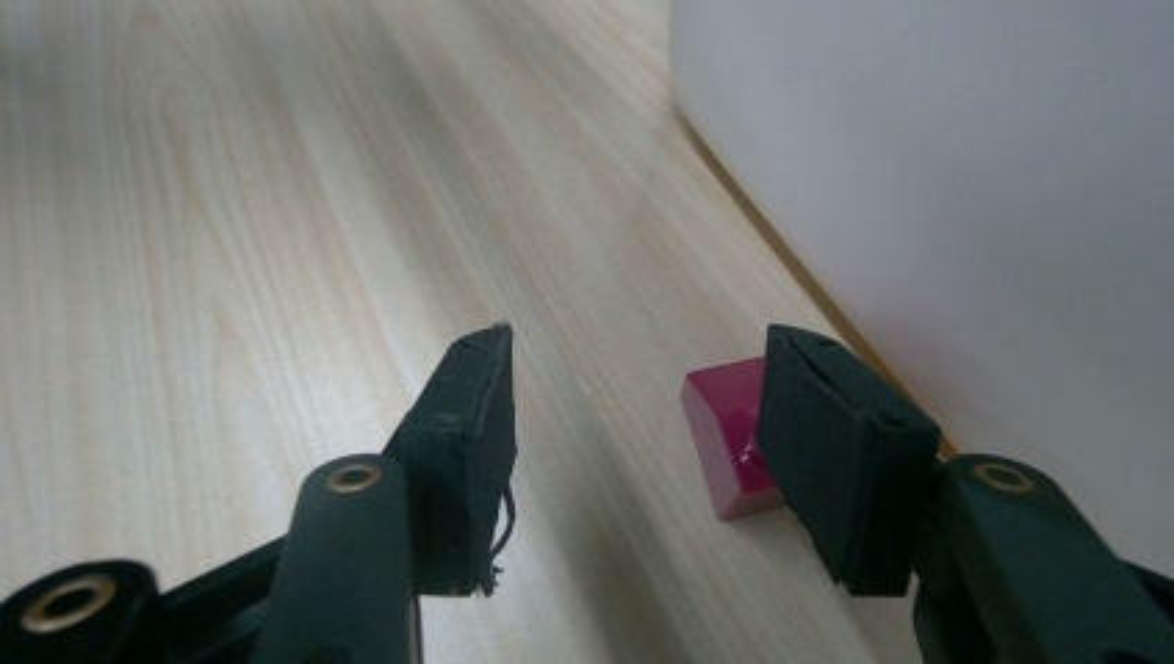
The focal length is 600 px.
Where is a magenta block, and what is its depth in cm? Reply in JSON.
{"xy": [718, 444], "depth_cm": 12.8}
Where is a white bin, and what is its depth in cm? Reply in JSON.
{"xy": [970, 181], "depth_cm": 9.8}
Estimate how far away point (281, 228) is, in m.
0.18
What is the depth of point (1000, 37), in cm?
8.3
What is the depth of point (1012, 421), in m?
0.11
